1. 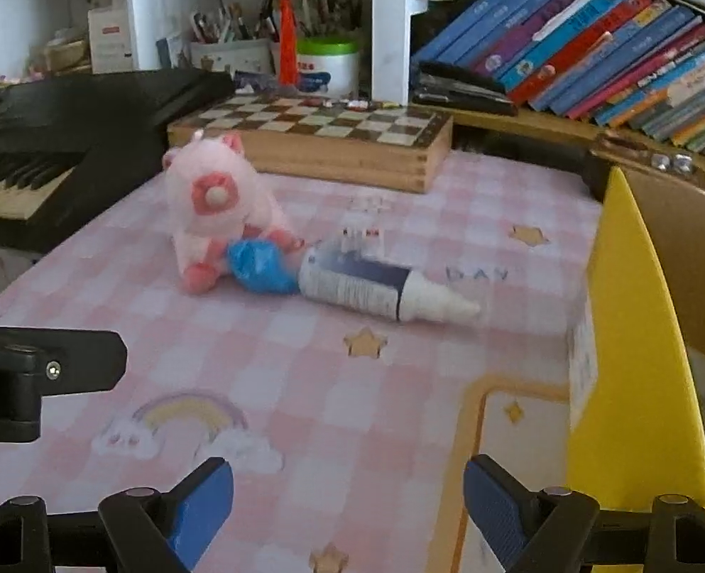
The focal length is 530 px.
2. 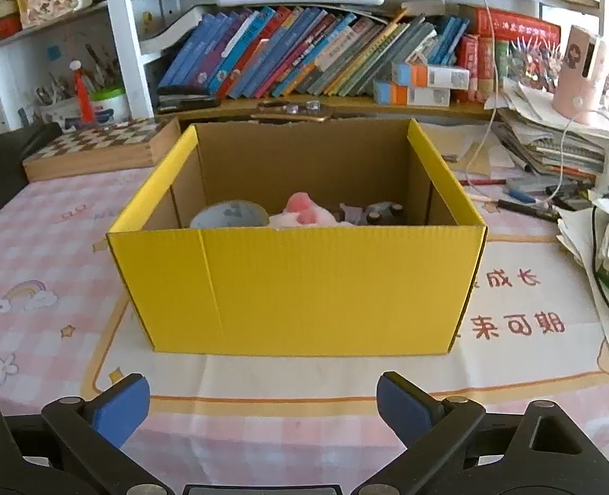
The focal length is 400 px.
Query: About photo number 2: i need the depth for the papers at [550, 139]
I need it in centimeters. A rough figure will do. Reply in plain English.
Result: It's 52 cm away.
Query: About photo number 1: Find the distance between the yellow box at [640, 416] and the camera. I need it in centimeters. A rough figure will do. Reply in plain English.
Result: 15 cm, roughly.
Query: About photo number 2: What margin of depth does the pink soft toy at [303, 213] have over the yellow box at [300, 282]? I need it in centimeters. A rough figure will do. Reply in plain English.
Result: I'd say 7 cm.
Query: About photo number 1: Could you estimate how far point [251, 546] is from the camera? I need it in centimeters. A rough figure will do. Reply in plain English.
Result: 20 cm from the camera.
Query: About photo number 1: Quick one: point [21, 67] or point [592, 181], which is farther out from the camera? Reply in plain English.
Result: Point [21, 67], I'd say.
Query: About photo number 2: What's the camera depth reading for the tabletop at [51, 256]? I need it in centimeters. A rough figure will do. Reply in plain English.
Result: That's 41 cm.
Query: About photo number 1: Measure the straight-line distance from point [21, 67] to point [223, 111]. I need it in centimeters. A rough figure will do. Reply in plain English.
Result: 66 cm
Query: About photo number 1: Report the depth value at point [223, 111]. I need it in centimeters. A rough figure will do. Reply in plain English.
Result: 57 cm, roughly.
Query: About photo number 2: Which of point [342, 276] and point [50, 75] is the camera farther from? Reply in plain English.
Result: Point [50, 75] is deeper.
